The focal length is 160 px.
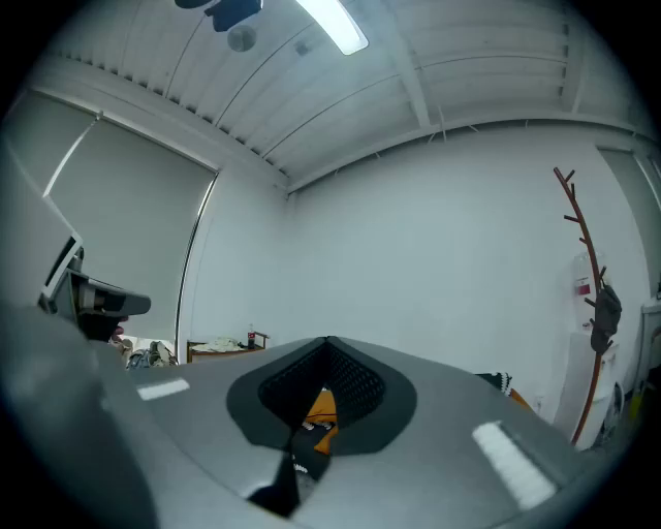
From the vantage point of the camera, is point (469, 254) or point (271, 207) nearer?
point (469, 254)

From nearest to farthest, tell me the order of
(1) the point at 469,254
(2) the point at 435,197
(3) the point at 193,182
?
(1) the point at 469,254, (2) the point at 435,197, (3) the point at 193,182

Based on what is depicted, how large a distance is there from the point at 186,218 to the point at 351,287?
1834 mm

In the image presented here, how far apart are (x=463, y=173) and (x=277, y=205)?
2183 mm

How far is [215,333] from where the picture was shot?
4.103ft

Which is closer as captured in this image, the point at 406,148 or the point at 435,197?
the point at 435,197

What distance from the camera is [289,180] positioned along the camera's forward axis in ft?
7.110

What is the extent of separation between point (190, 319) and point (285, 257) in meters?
1.292

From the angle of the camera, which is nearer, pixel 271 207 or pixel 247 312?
pixel 247 312

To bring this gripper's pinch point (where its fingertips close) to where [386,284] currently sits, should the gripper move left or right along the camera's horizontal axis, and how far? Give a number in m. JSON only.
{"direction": "right", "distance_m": 0.468}

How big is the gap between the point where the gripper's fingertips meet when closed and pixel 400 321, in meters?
1.172

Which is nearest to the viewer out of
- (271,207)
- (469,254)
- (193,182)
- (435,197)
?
(469,254)

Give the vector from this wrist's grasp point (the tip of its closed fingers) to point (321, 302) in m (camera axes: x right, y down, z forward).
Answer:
(-0.068, 0.362, 1.424)

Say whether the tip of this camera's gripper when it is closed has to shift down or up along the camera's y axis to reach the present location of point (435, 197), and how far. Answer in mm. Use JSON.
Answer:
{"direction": "up", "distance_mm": 581}

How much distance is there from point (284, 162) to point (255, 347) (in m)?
2.267

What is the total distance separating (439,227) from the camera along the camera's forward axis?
41.54 inches

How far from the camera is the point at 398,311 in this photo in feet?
3.600

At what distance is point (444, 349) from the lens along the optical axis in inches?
32.79

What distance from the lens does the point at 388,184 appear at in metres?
1.415

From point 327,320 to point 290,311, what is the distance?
1.757 feet

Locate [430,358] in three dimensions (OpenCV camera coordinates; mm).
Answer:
(698, 674, 870)

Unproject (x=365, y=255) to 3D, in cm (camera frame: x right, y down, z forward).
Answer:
(32.2, -4.5, 138.6)

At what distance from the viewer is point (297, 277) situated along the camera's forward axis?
5.941ft

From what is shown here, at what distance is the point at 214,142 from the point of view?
49.38 inches

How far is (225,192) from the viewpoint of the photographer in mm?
1478

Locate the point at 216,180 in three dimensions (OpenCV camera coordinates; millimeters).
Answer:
(-1269, -905, 1423)

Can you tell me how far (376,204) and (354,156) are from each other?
0.658 meters
